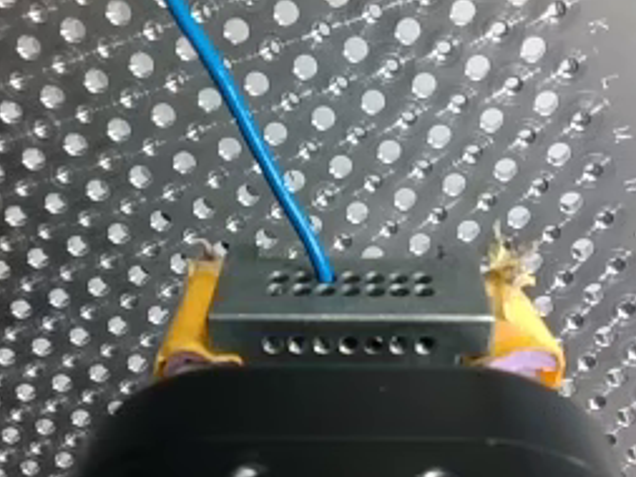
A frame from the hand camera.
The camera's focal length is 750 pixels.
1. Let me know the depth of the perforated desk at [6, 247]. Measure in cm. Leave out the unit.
33.3
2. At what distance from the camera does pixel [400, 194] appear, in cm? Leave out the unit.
29.4
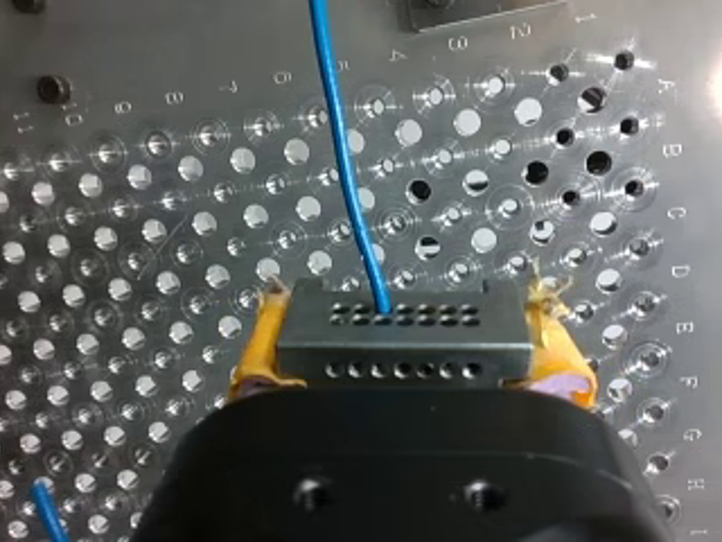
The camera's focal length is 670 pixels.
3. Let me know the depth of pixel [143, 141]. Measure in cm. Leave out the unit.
25.2
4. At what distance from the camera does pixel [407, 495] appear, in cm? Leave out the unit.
7.1
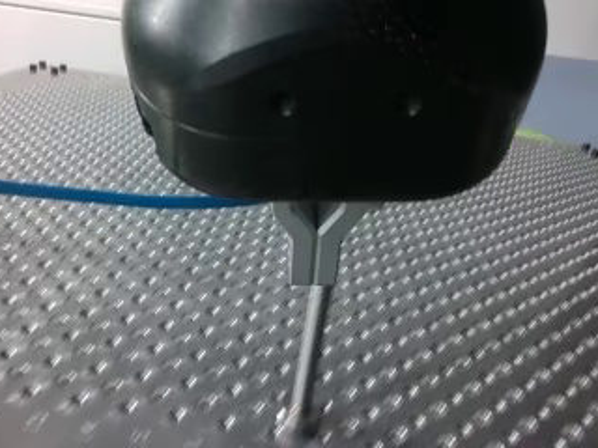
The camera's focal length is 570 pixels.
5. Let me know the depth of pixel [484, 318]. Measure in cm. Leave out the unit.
33.2
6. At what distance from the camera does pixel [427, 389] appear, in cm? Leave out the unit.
26.3
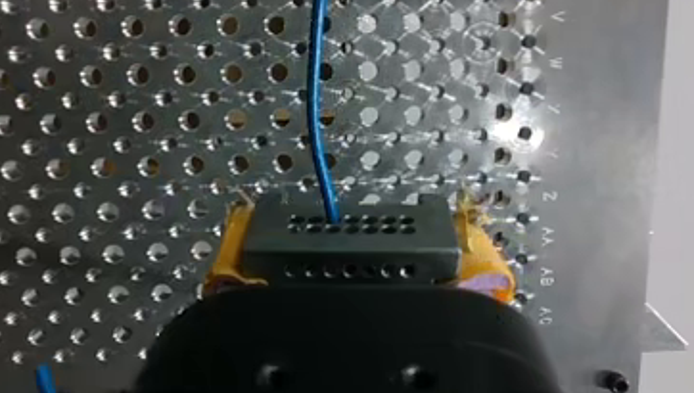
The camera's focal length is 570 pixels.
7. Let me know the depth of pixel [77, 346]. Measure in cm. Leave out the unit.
27.5
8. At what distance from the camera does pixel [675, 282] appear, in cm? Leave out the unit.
29.6
